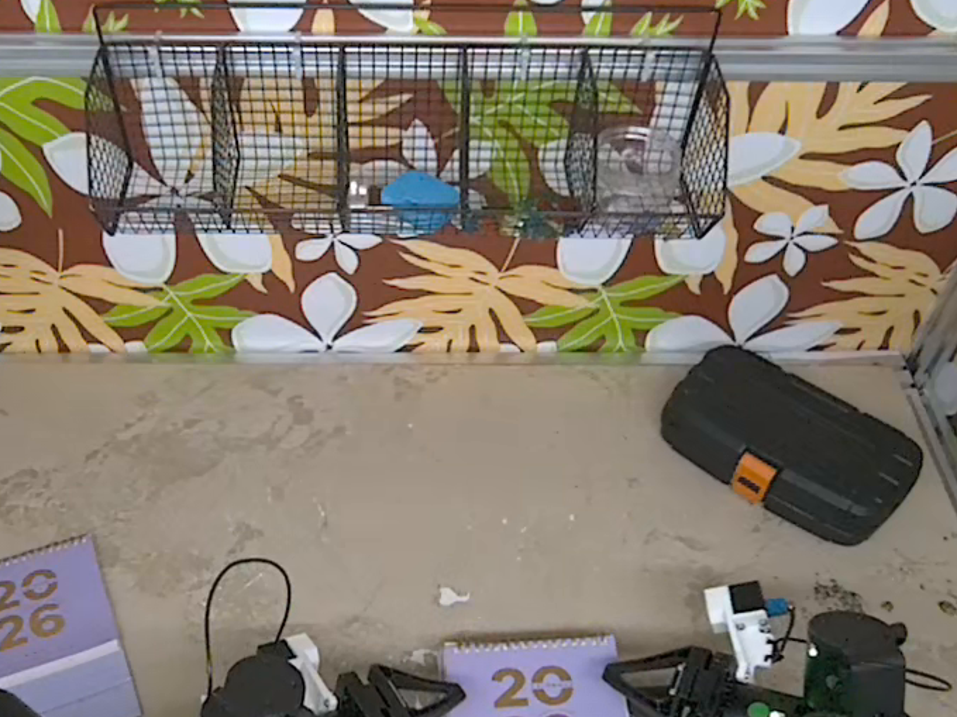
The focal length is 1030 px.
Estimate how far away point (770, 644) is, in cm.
83.9
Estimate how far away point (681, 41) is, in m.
0.94
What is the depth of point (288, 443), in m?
1.16
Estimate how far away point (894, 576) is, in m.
1.05
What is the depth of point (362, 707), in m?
0.78
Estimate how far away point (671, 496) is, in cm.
111.3
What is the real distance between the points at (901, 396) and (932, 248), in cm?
17.2
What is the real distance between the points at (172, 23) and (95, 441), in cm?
45.7
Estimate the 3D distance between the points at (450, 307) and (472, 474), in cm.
21.7
